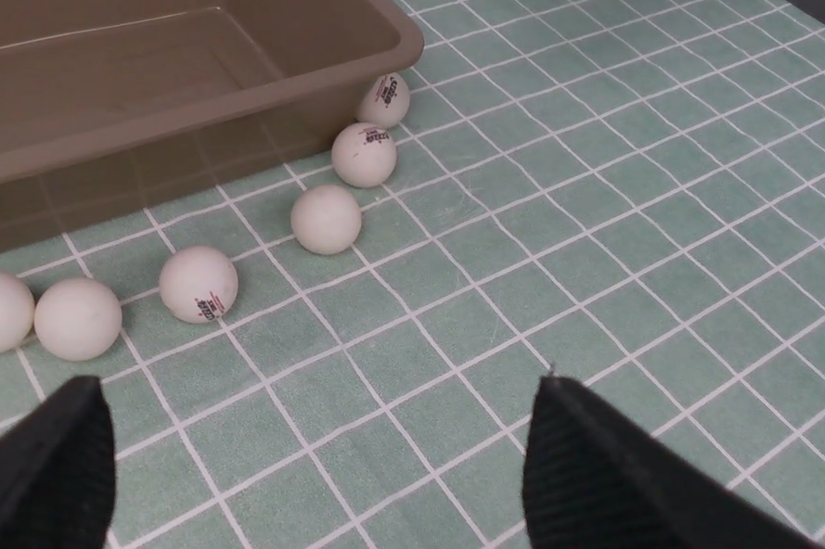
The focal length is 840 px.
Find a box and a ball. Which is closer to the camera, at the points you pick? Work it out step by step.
Box: pixel (99, 44), depth ≈ 59.0 cm
Ball: pixel (199, 276), depth ≈ 42.2 cm
Compare the depths: 42.2 < 59.0
Closer: ball
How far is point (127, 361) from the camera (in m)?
0.418
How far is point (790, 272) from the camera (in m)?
0.543
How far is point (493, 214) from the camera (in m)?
0.535
